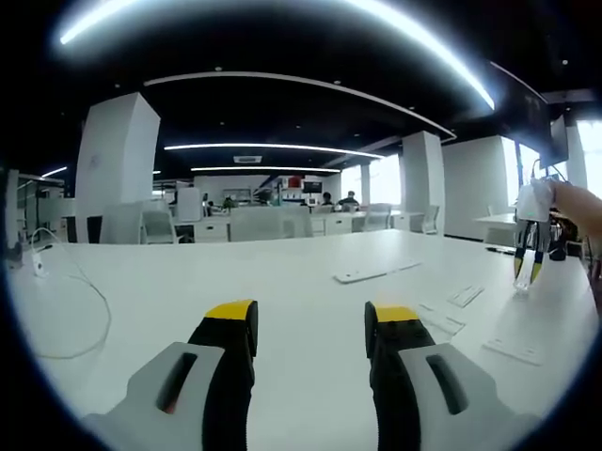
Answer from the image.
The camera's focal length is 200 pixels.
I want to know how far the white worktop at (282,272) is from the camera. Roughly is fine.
about 21 inches
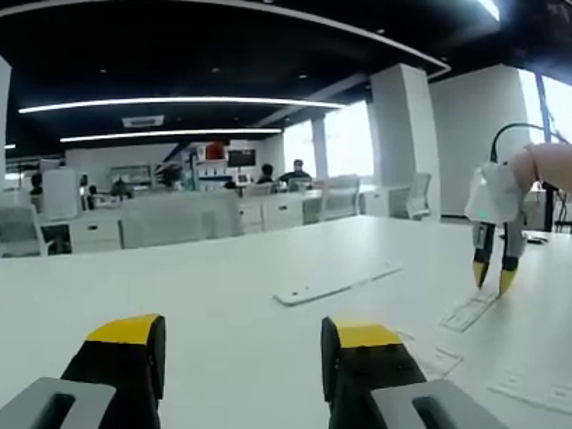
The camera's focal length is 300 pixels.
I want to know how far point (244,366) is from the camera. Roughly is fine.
about 11 inches
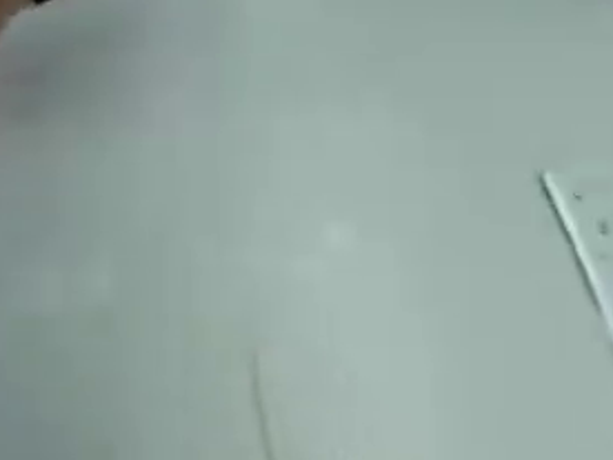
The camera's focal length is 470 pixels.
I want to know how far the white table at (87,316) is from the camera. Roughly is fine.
about 9 inches
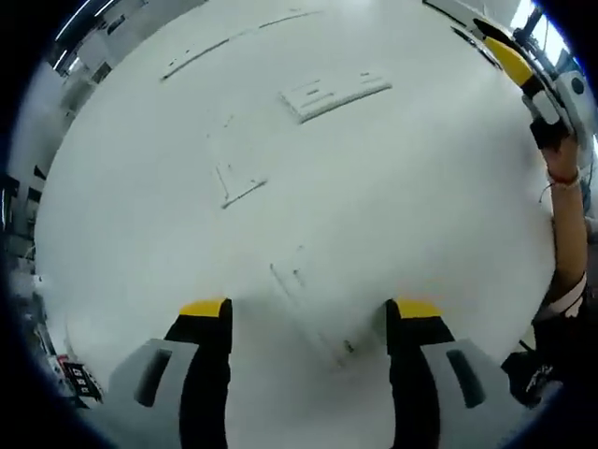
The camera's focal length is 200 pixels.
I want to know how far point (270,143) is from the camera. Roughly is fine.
about 6 inches
